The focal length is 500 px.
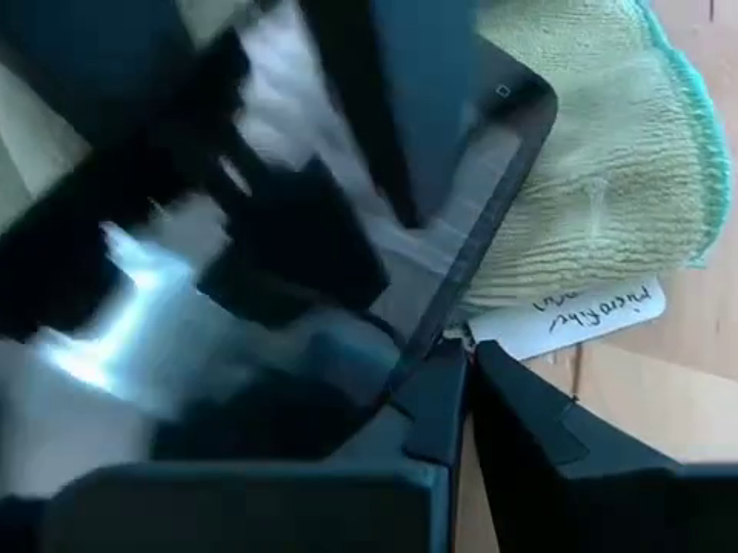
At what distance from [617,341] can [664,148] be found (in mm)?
46

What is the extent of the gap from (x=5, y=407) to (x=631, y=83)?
0.149 meters

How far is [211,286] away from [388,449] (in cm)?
5.6

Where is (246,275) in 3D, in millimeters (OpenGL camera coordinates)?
(-24, 0, -102)

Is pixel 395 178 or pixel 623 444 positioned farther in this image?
pixel 395 178

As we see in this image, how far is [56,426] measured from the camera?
92 mm

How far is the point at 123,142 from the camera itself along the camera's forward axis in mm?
113

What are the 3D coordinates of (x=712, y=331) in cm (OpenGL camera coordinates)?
(7.2, -1.2, -9.7)

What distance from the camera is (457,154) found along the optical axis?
0.360 ft

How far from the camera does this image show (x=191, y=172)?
110 mm

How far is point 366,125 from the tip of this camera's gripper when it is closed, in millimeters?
58

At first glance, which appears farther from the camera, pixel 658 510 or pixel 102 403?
pixel 102 403

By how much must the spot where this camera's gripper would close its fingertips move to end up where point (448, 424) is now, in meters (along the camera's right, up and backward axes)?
(-0.011, 0.000, 0.041)

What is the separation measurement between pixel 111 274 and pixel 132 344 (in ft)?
0.051

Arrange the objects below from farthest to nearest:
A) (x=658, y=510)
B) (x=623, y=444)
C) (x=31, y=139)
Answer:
(x=31, y=139)
(x=623, y=444)
(x=658, y=510)

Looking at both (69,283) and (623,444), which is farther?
(69,283)

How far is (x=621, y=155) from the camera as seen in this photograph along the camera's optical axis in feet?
0.354

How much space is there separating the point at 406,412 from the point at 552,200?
0.063m

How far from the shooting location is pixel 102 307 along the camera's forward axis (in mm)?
100

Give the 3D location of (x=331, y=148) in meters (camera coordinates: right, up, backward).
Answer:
(-0.008, 0.028, -0.110)

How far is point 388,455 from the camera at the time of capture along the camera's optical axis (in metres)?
0.060

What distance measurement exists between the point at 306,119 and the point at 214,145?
0.020 m

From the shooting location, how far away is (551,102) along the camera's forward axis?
11.6cm

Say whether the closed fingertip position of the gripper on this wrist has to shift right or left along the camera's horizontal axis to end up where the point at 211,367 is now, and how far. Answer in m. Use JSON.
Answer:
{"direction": "left", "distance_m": 0.051}

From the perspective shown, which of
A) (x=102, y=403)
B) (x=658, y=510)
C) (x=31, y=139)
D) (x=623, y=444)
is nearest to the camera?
(x=658, y=510)

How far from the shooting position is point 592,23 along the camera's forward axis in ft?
0.418
